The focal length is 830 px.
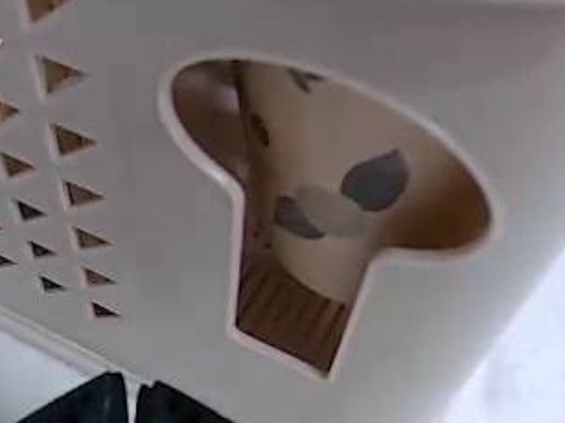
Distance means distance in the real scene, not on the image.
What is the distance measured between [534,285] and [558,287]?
0.13 meters

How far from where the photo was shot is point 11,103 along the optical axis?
14.6 centimetres

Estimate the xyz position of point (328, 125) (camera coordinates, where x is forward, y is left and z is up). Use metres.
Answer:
(0.122, -0.006, 0.012)

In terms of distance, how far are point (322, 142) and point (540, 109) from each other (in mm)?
34

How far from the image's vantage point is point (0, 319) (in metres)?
0.22

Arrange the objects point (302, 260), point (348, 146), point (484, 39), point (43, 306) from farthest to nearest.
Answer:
point (43, 306) > point (302, 260) > point (348, 146) > point (484, 39)

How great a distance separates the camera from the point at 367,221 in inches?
5.32

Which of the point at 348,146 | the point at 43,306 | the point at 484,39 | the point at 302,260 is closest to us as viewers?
the point at 484,39

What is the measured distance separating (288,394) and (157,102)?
8.2 cm

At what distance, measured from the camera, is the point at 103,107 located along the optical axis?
13.5 centimetres

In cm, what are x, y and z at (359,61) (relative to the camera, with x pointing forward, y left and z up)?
(10.4, -0.9, 1.8)

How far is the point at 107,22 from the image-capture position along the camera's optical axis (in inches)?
4.70

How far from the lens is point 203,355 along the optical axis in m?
0.19

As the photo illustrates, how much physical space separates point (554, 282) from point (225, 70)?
0.16 metres

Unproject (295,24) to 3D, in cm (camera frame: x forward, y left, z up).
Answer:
(10.4, -0.1, 2.2)

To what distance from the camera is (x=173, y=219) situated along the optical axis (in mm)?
150

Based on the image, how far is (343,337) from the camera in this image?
15.7cm

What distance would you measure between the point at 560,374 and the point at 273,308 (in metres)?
0.11

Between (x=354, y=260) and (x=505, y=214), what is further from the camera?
(x=354, y=260)

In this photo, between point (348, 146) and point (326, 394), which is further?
point (326, 394)

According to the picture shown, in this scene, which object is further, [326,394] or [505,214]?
[326,394]

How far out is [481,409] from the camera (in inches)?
9.05

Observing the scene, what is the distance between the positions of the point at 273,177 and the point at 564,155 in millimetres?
51
